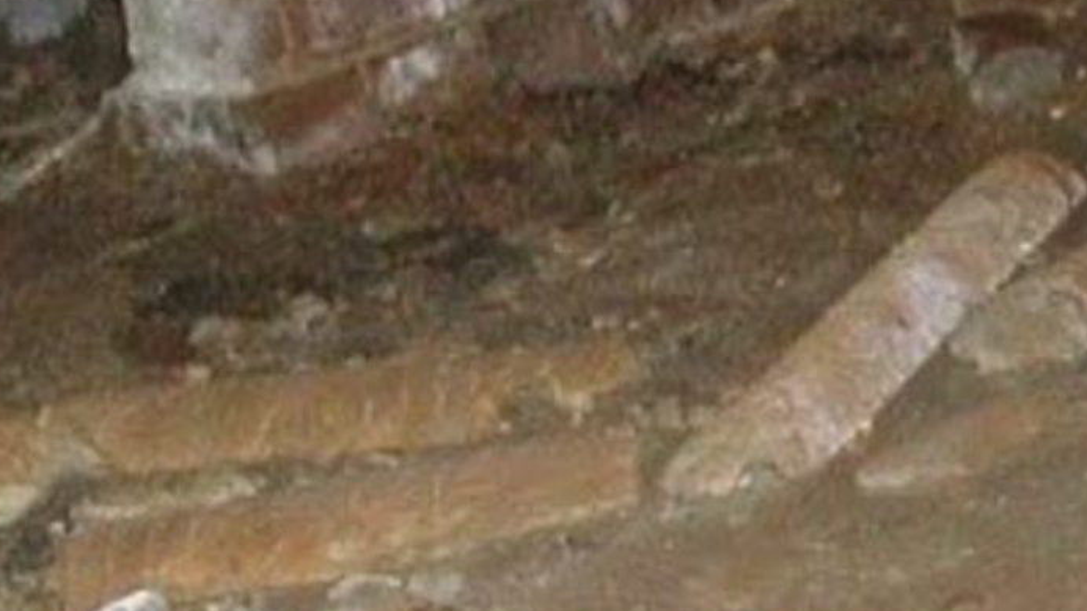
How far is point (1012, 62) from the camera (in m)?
4.250
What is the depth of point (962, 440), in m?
3.168
